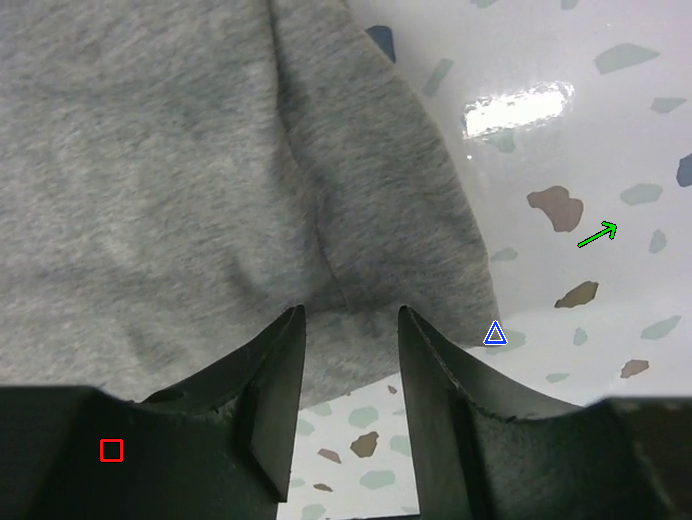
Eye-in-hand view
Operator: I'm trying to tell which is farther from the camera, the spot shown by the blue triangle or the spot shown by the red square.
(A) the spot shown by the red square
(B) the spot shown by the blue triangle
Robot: B
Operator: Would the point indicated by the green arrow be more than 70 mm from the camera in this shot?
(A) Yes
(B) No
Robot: A
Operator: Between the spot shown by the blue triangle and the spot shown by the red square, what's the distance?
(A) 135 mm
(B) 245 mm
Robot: A
